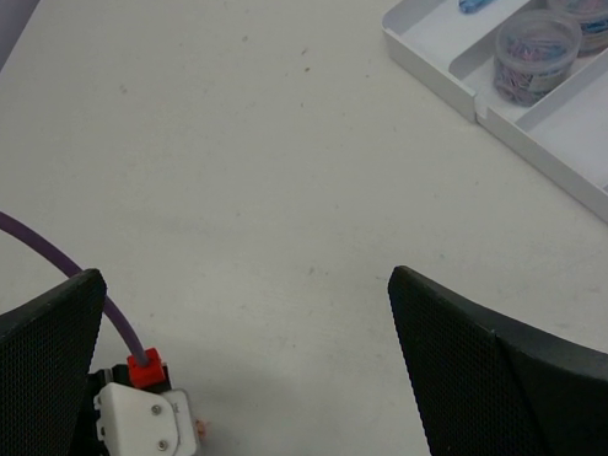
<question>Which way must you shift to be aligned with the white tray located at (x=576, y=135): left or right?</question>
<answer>right</answer>
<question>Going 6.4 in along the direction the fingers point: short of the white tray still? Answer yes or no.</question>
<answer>yes</answer>
